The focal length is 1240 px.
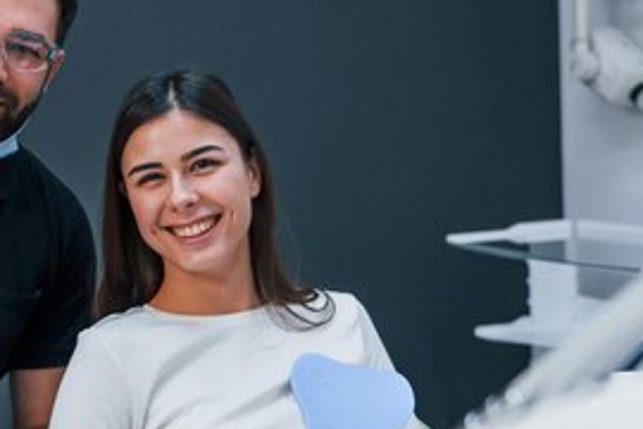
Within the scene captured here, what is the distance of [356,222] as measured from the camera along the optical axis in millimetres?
3124

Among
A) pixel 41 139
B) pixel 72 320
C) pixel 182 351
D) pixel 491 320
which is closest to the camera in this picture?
pixel 182 351

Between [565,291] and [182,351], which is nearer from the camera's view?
[182,351]

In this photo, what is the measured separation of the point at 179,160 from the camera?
158cm

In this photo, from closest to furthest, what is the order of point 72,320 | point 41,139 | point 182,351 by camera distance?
1. point 182,351
2. point 72,320
3. point 41,139

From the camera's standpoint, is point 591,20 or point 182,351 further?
point 591,20

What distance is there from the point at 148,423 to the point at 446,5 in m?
1.99

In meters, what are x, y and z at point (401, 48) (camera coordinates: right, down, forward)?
(0.20, -0.42, 3.16)

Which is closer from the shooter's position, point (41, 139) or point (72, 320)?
point (72, 320)

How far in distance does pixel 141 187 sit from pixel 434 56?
1.73 meters

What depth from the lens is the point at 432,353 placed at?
3.24 metres

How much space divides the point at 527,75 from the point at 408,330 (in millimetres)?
746

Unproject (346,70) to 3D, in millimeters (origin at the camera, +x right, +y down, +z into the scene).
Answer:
(60, -356, 3091)

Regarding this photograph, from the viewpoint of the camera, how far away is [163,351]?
1.50 m

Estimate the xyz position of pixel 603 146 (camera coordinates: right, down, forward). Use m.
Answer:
(0.72, -0.17, 3.30)

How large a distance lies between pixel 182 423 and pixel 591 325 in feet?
3.84

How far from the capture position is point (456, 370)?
10.8 feet

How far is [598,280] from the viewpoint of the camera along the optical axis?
311 cm

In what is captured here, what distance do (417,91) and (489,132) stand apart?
9.4 inches

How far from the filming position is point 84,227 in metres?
1.87

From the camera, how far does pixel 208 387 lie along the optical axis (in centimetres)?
150

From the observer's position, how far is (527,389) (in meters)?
0.38

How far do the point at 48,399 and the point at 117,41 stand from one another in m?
1.22
